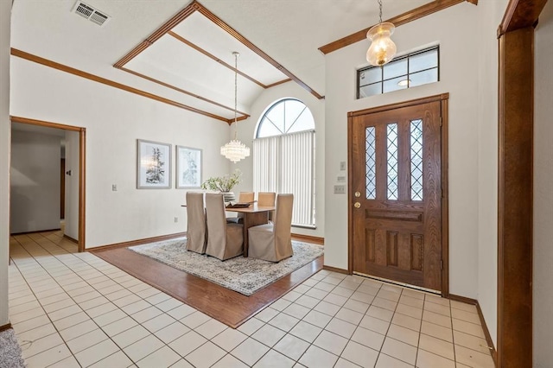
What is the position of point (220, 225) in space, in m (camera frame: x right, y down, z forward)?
(-0.86, 0.65, 3.65)

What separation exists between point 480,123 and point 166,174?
5376 mm

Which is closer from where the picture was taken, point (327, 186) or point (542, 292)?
point (542, 292)

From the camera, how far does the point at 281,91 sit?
18.4 ft

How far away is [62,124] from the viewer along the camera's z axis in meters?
3.87

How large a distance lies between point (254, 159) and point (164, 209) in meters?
2.44

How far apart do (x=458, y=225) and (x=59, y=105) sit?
5848 millimetres

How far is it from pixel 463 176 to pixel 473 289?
3.68 ft

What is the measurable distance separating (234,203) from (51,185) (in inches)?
214

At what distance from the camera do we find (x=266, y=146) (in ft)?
19.5

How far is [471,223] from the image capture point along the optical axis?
2344mm

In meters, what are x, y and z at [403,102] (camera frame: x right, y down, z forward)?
(1.47, -0.94, 2.71)

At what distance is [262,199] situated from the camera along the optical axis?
480cm

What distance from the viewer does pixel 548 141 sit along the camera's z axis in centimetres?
136

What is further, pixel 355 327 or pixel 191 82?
pixel 191 82

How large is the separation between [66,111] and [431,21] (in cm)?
540

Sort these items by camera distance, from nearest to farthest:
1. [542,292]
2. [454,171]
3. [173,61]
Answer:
[542,292] → [454,171] → [173,61]

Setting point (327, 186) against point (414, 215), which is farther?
point (327, 186)

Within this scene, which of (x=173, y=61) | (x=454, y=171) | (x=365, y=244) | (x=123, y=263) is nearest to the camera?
(x=454, y=171)

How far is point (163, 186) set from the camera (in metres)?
5.22

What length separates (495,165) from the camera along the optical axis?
166 cm

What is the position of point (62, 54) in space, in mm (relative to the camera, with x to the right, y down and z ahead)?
(-3268, -1974, 3596)

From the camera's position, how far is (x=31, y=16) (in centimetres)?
291
